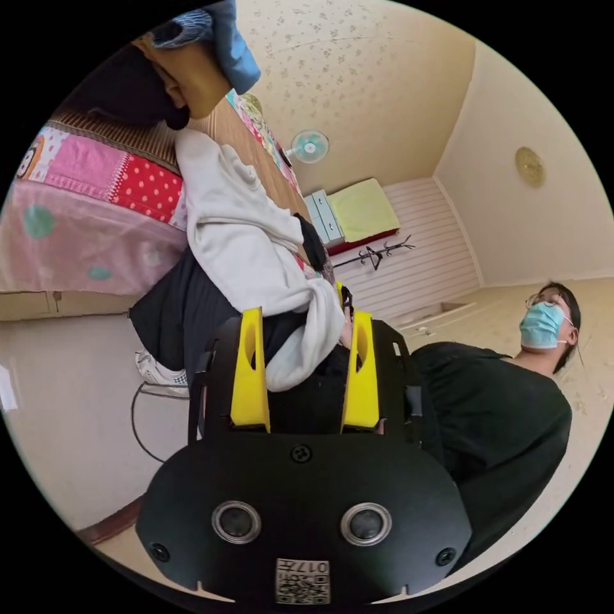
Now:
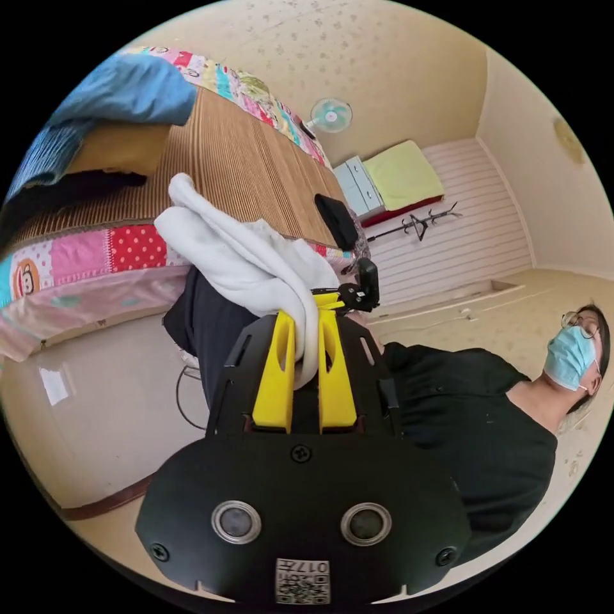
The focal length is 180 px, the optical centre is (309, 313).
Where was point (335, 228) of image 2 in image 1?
[310, 247]
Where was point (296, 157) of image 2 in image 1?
[278, 177]
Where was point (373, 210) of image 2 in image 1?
[334, 241]
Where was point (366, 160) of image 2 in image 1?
[331, 194]
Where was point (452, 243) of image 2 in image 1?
[404, 272]
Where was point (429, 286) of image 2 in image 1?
[383, 313]
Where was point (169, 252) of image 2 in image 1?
[178, 209]
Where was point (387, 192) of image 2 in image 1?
[348, 225]
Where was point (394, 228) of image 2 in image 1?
[351, 258]
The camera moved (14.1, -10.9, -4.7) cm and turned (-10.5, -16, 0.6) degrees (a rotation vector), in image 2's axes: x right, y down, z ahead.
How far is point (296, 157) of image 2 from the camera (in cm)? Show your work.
Match in image 1: (278, 177)
Lens distortion: too large to triangulate
Depth by eye ≈ 97.6 cm
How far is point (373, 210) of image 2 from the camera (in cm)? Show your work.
Match in image 1: (334, 241)
Lens distortion: too large to triangulate
Depth by eye ≈ 247.2 cm
